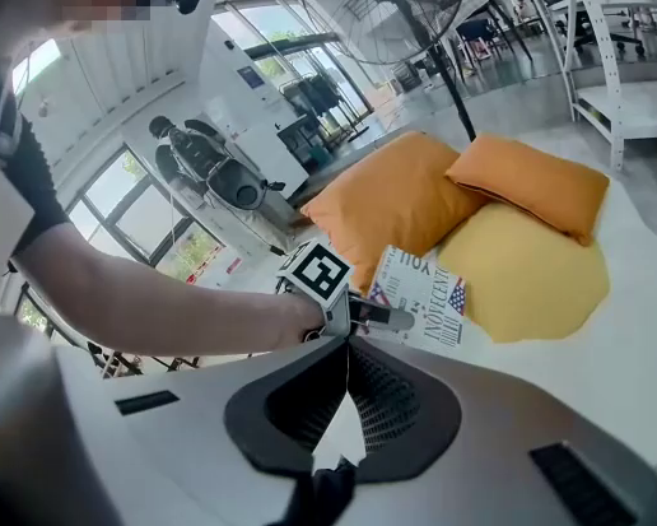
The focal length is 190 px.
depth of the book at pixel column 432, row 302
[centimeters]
29.7 centimeters

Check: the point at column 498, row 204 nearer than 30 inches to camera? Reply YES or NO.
YES

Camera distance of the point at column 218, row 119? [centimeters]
226.6 centimeters

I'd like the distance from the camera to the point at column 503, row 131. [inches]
31.6 inches

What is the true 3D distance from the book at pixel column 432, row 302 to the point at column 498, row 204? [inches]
13.1 inches

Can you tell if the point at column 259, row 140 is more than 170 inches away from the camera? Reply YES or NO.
NO

